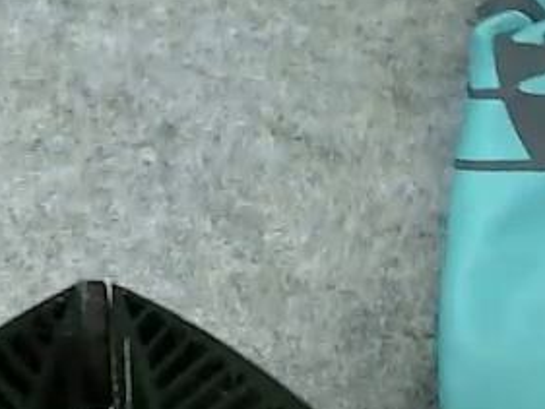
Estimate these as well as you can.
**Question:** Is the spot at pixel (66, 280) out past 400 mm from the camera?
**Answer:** No

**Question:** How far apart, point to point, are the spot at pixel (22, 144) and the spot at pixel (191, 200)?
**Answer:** I'd say 50 mm.

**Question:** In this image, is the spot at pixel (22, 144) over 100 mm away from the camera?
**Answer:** Yes

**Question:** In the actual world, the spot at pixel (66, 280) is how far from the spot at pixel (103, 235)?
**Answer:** Best guess: 17 mm.

